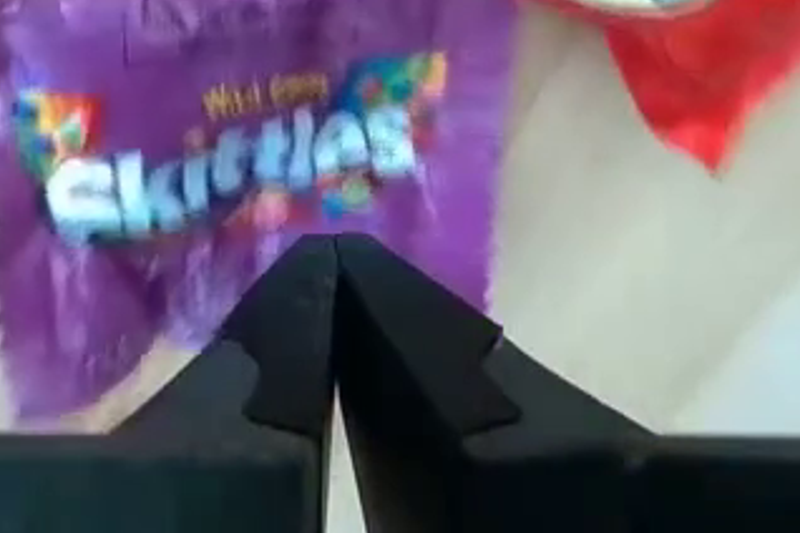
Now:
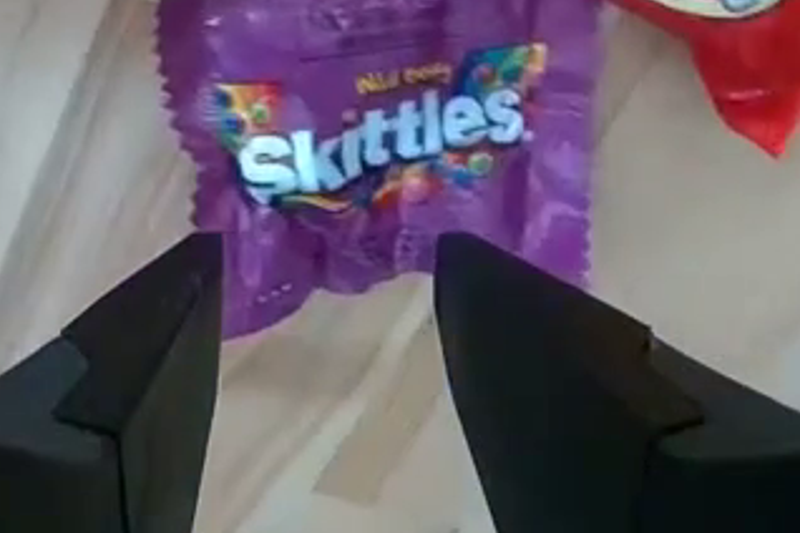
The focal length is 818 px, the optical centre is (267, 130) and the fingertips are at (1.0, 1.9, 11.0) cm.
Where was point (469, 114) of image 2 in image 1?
[348, 134]
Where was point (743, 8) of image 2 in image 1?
out of view
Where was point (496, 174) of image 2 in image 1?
[379, 204]
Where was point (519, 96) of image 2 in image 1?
[411, 118]
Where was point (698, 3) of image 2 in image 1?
out of view
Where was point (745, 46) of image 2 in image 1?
[673, 39]
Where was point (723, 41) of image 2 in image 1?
[646, 33]
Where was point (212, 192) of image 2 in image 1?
[14, 233]
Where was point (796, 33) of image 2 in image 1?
[735, 22]
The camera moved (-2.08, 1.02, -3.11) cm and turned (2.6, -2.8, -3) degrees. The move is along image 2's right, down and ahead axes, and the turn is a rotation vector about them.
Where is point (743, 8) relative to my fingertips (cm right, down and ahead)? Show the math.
Match in image 1: out of view, so can't triangulate
Depth by eye ≈ 13.8 cm
Right of the camera = (x - centre x) · depth / focal length = (743 - 267) · 13.8 / 818 = 8.0 cm
Down from the camera = (y - centre y) · depth / focal length = (8 - 130) · 13.8 / 818 = -2.1 cm
From the fingertips = (right, down, depth) - fingertips = (8.0, -2.1, 13.8) - (1.0, 1.9, 11.0) = (7.0, -4.0, 2.8) cm
If I closed now, would that point be between the fingertips? no
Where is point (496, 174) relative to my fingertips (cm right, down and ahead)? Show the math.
Match in image 1: (379, 204)
Lens distortion: small
With the camera's turn undone = (379, 204) rotated by (-2.6, 2.8, 3) degrees = (416, 249)
Shift in x = 416 - 496 = -80 px
Pixels from centre = 416 - 267 = 149 px
Depth = (focal length · move right - pixels from centre · move ahead) / shift = (818 · (-2.08) - 149 · (-3.11)) / (-80) = (-1701.44 - (-463.39)) / (-80) = -1238.05 / (-80) = 15.5 cm
Right of the camera = (x - centre x) · depth / focal length = (496 - 267) · 15.5 / 818 = 4.3 cm
Down from the camera = (y - centre y) · depth / focal length = (174 - 130) · 15.5 / 818 = 0.8 cm
From the fingertips = (right, down, depth) - fingertips = (4.3, 0.8, 15.5) - (1.0, 1.9, 11.0) = (3.3, -1.1, 4.5) cm
If I closed now, would that point be between the fingertips? no
